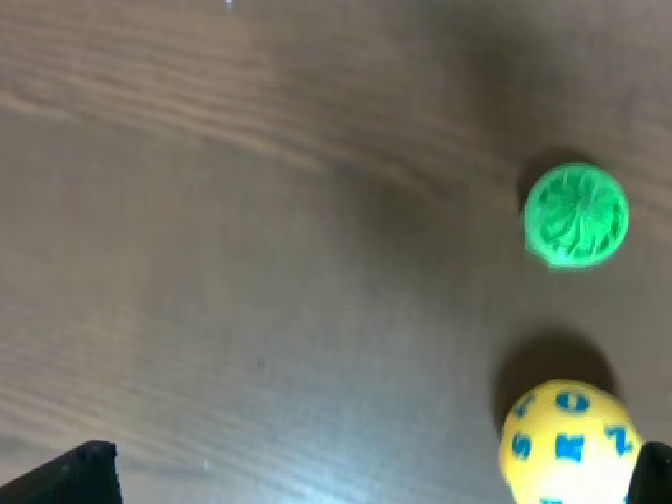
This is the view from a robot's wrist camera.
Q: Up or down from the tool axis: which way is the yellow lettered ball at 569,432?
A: down
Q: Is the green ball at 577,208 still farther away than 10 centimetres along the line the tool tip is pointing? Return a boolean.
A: true
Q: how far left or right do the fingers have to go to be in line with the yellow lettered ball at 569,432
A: right by 8.7 centimetres
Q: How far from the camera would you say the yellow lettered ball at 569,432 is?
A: 22.6 centimetres
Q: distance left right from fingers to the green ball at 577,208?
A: right by 10.6 centimetres
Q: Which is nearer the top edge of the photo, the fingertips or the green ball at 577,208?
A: the green ball at 577,208
